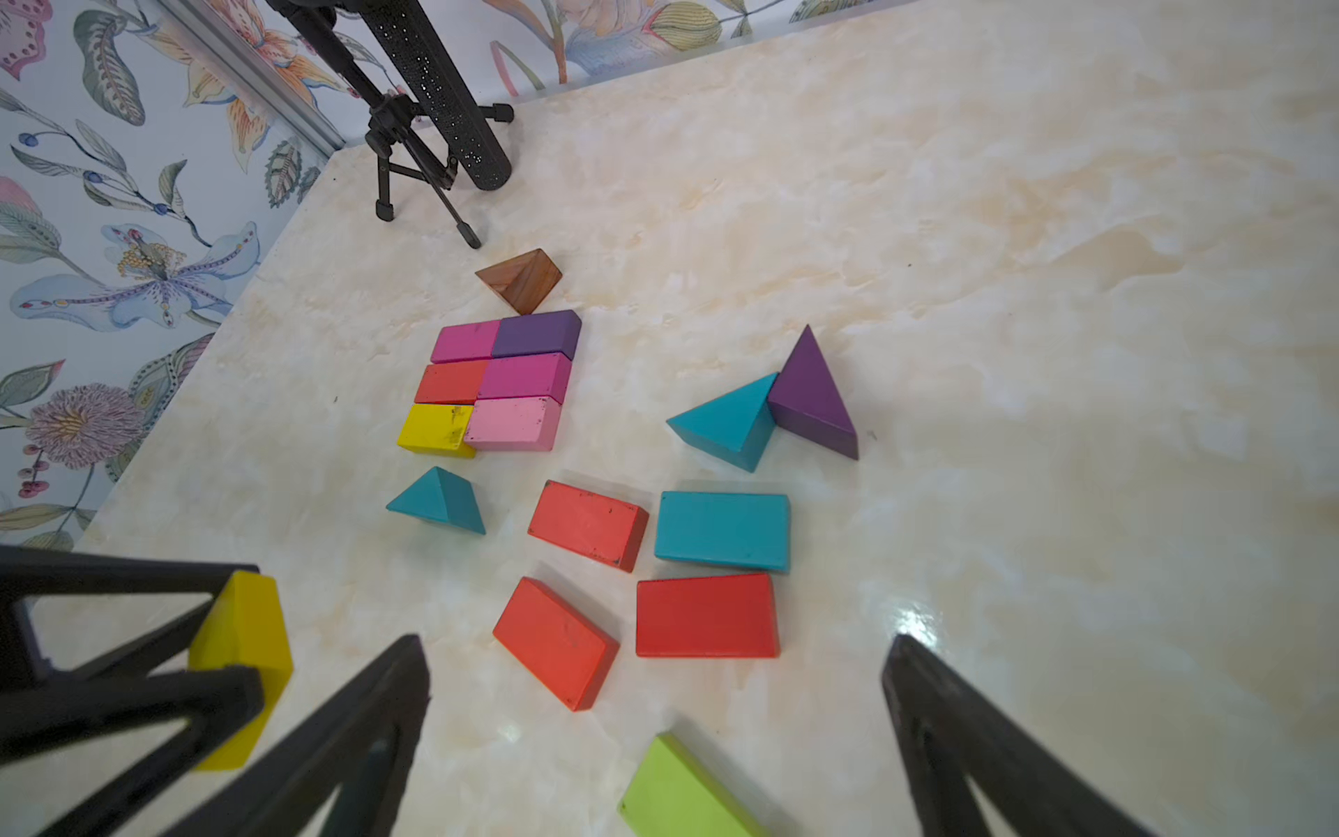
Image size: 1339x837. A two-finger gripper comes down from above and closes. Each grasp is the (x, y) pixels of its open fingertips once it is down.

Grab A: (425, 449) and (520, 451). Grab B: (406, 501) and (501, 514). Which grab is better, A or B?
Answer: B

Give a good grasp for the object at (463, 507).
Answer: [[436, 546], [467, 462]]

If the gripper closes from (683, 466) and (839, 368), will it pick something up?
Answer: Yes

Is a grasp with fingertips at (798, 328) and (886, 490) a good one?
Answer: Yes

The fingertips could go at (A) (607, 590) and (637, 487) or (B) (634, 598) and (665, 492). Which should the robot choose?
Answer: A

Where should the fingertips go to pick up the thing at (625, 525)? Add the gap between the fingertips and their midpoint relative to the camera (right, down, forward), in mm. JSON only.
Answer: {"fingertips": [[574, 578], [610, 478]], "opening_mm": 52, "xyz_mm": [-33, 63, 252]}

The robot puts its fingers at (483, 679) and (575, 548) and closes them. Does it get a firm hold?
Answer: No

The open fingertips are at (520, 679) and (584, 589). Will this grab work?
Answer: Yes

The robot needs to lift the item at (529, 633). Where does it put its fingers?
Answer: [[531, 697], [587, 586]]

